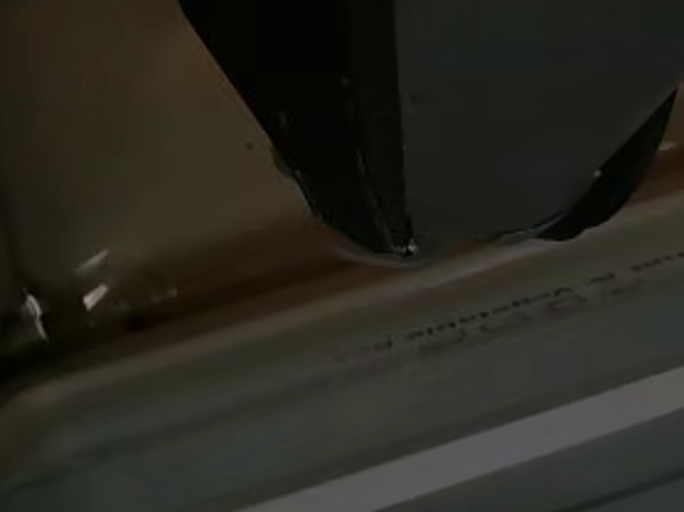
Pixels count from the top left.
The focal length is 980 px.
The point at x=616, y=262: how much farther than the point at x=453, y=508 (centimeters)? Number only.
16.3
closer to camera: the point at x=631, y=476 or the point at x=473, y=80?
point at x=473, y=80
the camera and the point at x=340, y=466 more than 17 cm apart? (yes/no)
yes
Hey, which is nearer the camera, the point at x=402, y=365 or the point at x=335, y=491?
point at x=335, y=491
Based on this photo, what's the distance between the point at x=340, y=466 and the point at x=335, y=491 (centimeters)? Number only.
1.1
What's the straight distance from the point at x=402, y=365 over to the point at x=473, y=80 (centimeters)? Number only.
29.1
